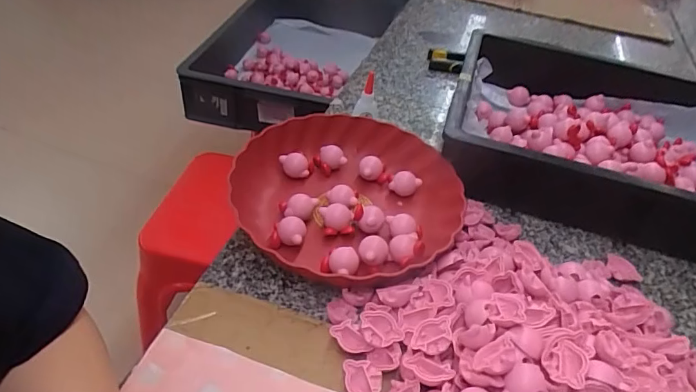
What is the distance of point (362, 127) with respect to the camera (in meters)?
0.566

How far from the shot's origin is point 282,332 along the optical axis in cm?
40.1

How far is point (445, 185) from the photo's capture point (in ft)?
1.688

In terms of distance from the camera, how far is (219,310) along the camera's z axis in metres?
0.408

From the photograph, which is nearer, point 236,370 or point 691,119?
point 236,370

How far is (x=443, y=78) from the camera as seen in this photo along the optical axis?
748 mm

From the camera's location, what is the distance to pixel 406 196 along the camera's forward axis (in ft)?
1.779

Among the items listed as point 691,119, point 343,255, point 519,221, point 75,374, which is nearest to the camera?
point 75,374

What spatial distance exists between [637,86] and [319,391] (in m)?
0.608

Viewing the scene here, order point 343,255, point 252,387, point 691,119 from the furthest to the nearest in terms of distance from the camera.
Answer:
point 691,119 → point 343,255 → point 252,387

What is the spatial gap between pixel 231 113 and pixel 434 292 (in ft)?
2.266

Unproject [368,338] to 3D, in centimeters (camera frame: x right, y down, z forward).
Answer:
(1.7, 11.6, 38.2)

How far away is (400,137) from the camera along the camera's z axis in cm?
56.1

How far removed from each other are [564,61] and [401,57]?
25.2 cm

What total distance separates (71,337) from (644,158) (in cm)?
62.3

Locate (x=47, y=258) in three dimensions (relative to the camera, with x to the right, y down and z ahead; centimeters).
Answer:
(-21.6, 4.5, 33.6)

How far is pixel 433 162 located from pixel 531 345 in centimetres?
24.9

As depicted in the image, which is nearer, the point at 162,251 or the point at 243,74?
the point at 162,251

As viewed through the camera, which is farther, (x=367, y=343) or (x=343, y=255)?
(x=343, y=255)

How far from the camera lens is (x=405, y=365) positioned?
361mm

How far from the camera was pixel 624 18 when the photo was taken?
1159 mm

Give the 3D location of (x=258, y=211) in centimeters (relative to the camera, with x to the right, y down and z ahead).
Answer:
(-9.5, 1.7, 49.8)

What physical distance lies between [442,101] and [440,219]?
24.6cm
